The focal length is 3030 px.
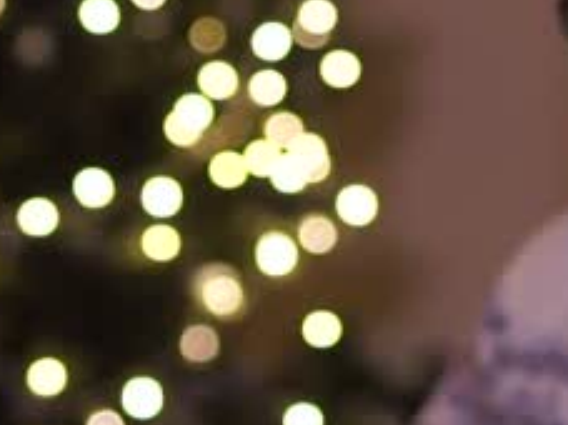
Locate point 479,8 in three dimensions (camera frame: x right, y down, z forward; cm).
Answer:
(37, -38, 571)

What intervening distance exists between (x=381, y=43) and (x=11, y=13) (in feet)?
3.78

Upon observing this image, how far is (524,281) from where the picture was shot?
9.89ft

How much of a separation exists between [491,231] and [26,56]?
1467mm

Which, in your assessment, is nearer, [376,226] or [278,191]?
[278,191]

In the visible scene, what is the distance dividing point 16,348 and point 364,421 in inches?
22.3

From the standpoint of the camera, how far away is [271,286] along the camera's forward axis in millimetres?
5569

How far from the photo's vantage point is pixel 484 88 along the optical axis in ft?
18.8

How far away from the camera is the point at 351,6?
18.0 ft

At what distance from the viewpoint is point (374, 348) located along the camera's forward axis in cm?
566

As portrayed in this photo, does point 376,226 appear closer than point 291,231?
No

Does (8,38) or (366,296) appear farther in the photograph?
(366,296)

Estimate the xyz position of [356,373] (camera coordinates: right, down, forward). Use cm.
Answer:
(11, 25, 471)

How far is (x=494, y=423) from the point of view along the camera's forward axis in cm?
295

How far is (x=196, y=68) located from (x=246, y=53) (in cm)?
8

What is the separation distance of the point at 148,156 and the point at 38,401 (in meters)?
0.40

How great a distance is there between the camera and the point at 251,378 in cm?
467

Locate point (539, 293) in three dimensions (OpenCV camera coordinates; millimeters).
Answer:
(251, 80, 2989)

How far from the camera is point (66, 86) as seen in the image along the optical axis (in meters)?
4.53

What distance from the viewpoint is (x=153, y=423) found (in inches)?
179

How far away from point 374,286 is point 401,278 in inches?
2.3
